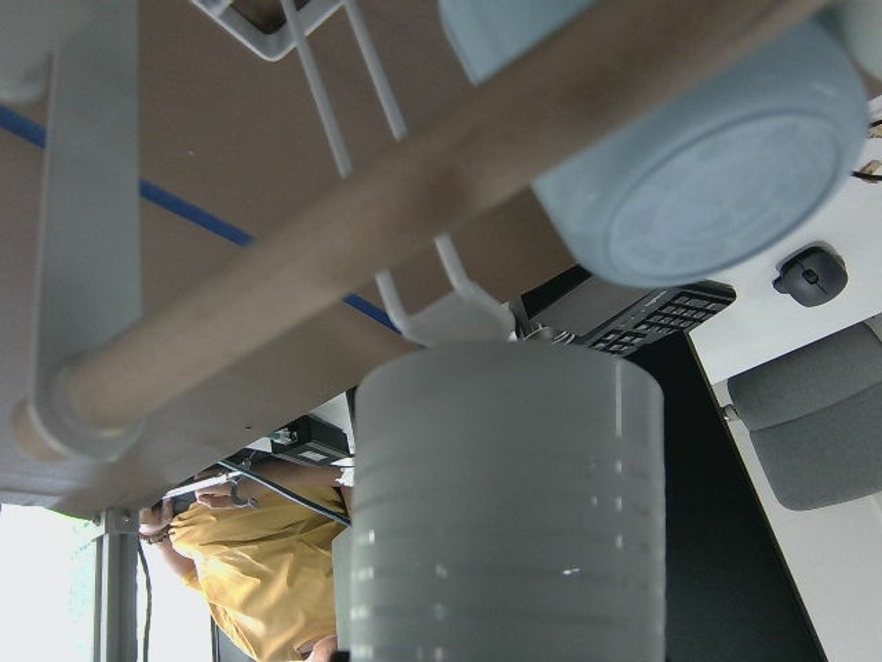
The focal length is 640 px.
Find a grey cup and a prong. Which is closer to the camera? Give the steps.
Grey cup: pixel (496, 510), depth ≈ 10.4 cm
Prong: pixel (455, 311), depth ≈ 13.9 cm
Comparison: 10.4 < 13.9
Closer: grey cup
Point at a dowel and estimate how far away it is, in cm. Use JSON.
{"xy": [412, 206], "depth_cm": 7.8}
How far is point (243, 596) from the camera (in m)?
1.389
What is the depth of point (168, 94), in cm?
25.1
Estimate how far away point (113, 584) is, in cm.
57.1
